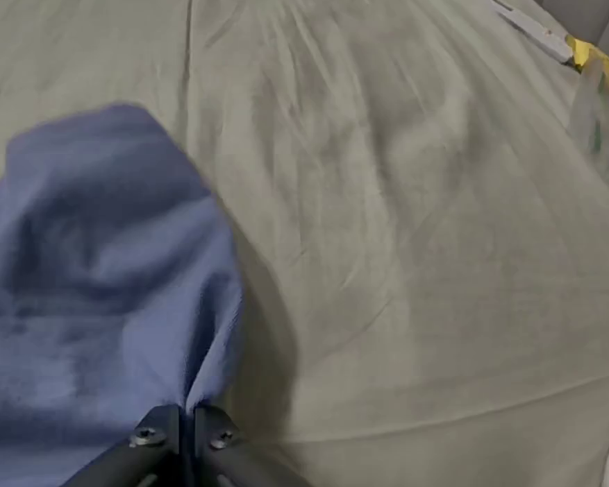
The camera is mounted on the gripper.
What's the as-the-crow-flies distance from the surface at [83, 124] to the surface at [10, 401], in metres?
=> A straight line from the surface at [83, 124] to the surface at [10, 401] would be 0.126 m long.
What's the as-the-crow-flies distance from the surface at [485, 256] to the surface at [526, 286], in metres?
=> A straight line from the surface at [485, 256] to the surface at [526, 286] would be 0.029 m long.
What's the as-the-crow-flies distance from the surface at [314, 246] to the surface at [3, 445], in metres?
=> A straight line from the surface at [314, 246] to the surface at [3, 445] would be 0.142 m long.
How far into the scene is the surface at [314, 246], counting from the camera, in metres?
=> Seen from the camera, the surface at [314, 246] lies at a depth of 0.170 m.
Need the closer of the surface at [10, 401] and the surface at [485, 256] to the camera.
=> The nearer to the camera, of the surface at [10, 401] and the surface at [485, 256], is the surface at [10, 401].
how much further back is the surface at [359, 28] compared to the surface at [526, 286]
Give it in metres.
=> The extra depth of the surface at [359, 28] over the surface at [526, 286] is 0.105 m.
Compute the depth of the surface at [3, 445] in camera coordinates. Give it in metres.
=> From the viewpoint of this photo, the surface at [3, 445] is 0.090 m away.
